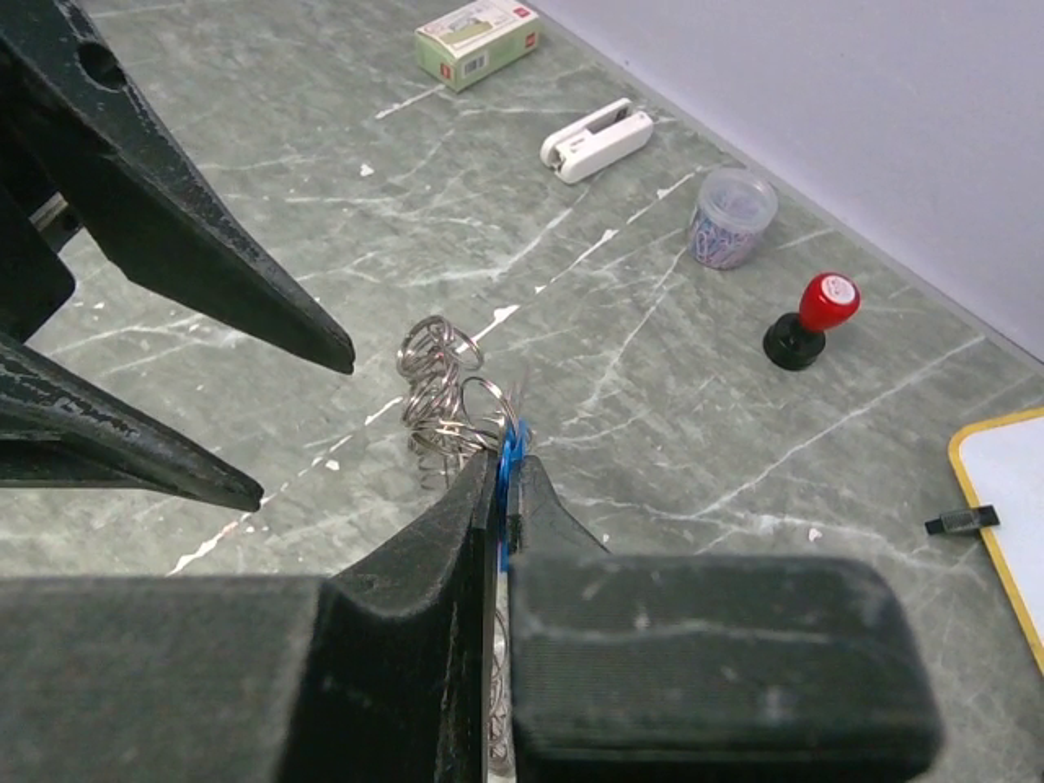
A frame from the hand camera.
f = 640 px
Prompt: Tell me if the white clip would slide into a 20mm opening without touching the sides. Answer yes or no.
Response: No

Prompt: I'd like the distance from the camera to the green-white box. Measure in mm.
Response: ~579mm

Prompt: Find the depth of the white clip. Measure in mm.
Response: ~546mm

